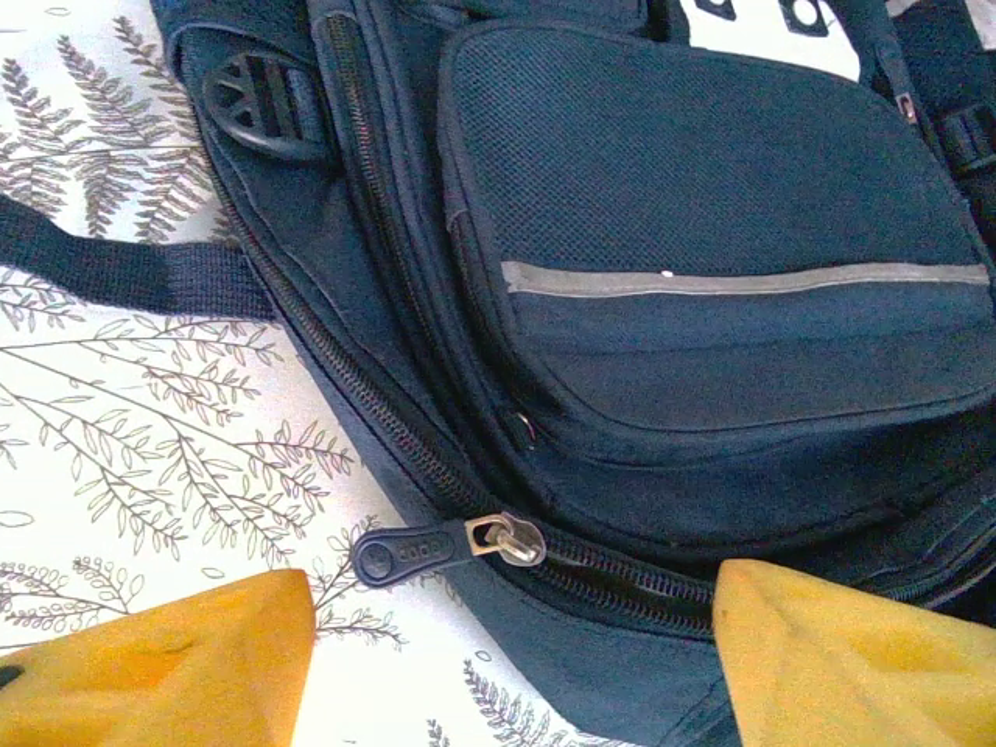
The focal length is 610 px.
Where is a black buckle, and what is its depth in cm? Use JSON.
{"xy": [260, 97], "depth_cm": 16.7}
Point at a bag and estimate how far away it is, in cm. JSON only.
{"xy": [631, 296], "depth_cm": 17.4}
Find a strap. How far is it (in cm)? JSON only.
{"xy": [178, 279], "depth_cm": 17.5}
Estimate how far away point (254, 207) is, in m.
0.157
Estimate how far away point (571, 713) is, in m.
0.170
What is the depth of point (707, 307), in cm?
18.5
